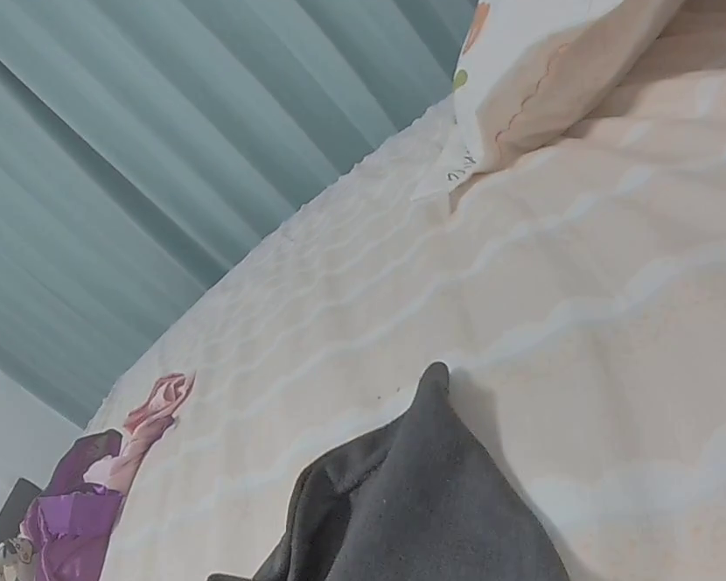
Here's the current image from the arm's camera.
I'd like the distance from the camera to pixel (616, 314).
Answer: ~5.6 inches
Tell me the distance between pixel (591, 359) and pixel (499, 280).
Answer: ~3.2 inches
Please report the distance between the lens and pixel (499, 280).
Answer: ~8.2 inches
